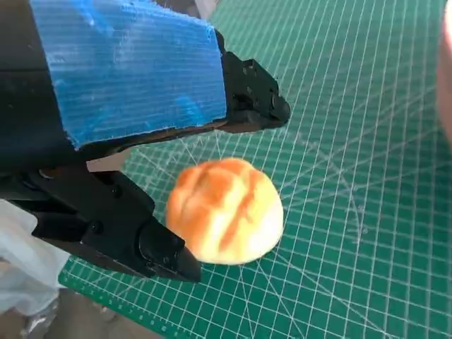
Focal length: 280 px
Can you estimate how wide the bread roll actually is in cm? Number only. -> 7.6
